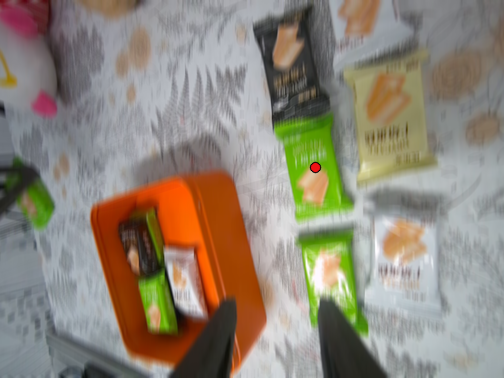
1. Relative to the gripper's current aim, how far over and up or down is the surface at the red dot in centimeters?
Go 3.1 cm right and 2.3 cm up.
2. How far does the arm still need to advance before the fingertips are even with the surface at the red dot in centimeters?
10.5 cm or so.
